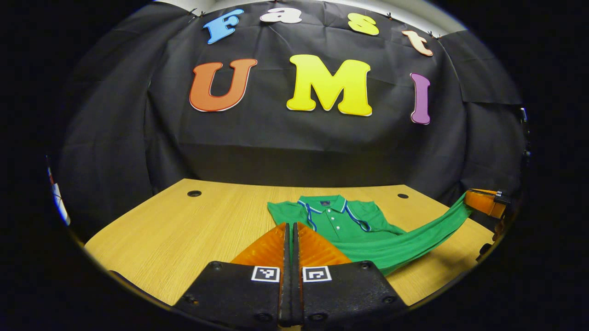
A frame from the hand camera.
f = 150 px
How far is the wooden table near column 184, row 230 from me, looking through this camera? 10.5 in.
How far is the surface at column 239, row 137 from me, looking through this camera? 20.1 in.
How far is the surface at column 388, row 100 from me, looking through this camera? 21.2 in.
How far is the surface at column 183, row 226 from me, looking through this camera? 11.1 in.
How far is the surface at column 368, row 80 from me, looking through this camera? 20.3 in.
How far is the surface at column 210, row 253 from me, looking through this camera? 8.5 in.
